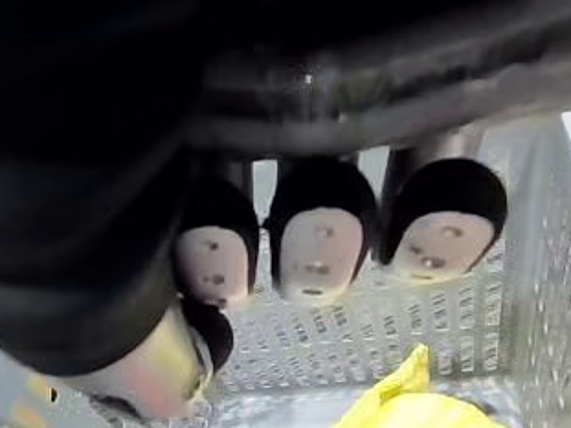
**Question:** Estimate the camera's range to pixel (478, 329).
[1] 8.7 centimeters
[2] 16.7 centimeters
[3] 4.6 centimeters
[4] 31.8 centimeters
**Answer:** [4]

**Question:** Estimate the camera's range to pixel (355, 68).
[1] 7.0 centimeters
[2] 4.1 centimeters
**Answer:** [1]

**Question:** Estimate the camera's range to pixel (245, 89).
[1] 7.1 centimeters
[2] 3.5 centimeters
[3] 1.8 centimeters
**Answer:** [1]

**Question:** Estimate the camera's range to pixel (489, 92).
[1] 6.9 centimeters
[2] 2.4 centimeters
[3] 4.8 centimeters
[4] 3.4 centimeters
**Answer:** [1]

**Question:** Estimate the camera's range to pixel (513, 366).
[1] 31.8 centimeters
[2] 64.3 centimeters
**Answer:** [1]

**Question:** Estimate the camera's range to pixel (250, 390).
[1] 20.1 centimeters
[2] 10.5 centimeters
[3] 73.5 centimeters
[4] 38.4 centimeters
**Answer:** [4]

**Question:** What's the camera depth reading for pixel (548, 98)?
[1] 6.9 centimeters
[2] 26.4 centimeters
[3] 51.6 centimeters
[4] 13.5 centimeters
**Answer:** [1]

